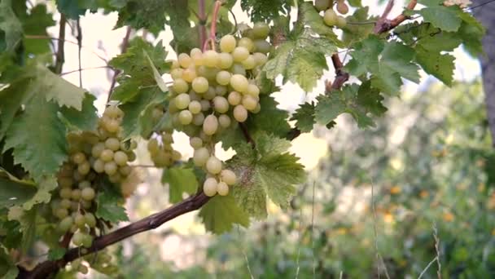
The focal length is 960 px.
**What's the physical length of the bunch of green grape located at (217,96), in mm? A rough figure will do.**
205

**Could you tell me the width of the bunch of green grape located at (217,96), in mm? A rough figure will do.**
104

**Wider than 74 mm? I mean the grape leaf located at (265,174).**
yes

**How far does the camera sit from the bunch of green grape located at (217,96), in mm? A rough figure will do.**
1111

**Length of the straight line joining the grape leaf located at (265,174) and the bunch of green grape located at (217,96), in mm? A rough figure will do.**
107

